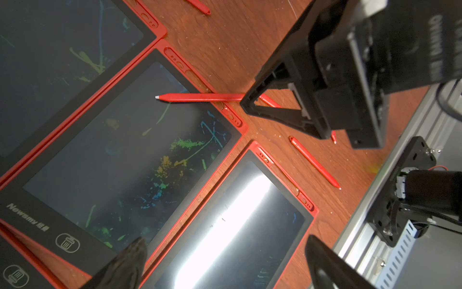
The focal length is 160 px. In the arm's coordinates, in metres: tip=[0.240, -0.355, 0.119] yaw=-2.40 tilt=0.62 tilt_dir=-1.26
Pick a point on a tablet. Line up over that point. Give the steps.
Tablet: pixel (233, 249)
Going straight down, the gripper lands at: (204, 201)
Offset right in the picture ≈ 0.037 m
Offset up in the picture ≈ -0.056 m
Picture right, in the arm's axes = (cos(yaw), sin(yaw)) = (cos(-2.40), sin(-2.40)) = (-0.737, -0.675)
Picture up, in the arm's axes = (-sin(yaw), cos(yaw)) = (0.675, -0.737)
Move = offset right × picture right + offset up × picture up = 0.037 × (-0.737, -0.675) + (-0.056) × (0.675, -0.737) = (-0.065, 0.016) m
Target = tip + move = (0.240, -0.355) + (-0.065, 0.016) = (0.175, -0.339) m
Distance to move = √((-0.065)² + 0.016²) = 0.067 m
Lined up already (within 0.02 m)? 0.067 ≥ 0.02, so no
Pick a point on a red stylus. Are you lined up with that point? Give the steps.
Red stylus: pixel (294, 141)
Going straight down, the gripper lands at: (204, 201)
Offset right in the picture ≈ 0.126 m
Offset up in the picture ≈ 0.070 m
Picture right, in the arm's axes = (cos(yaw), sin(yaw)) = (cos(-2.40), sin(-2.40)) = (-0.737, -0.675)
Picture up, in the arm's axes = (-sin(yaw), cos(yaw)) = (0.675, -0.737)
Move = offset right × picture right + offset up × picture up = 0.126 × (-0.737, -0.675) + 0.070 × (0.675, -0.737) = (-0.046, -0.137) m
Target = tip + move = (0.240, -0.355) + (-0.046, -0.137) = (0.194, -0.492) m
Distance to move = √((-0.046)² + (-0.137)²) = 0.145 m
Lined up (within 0.02 m)? 0.145 ≥ 0.02, so no
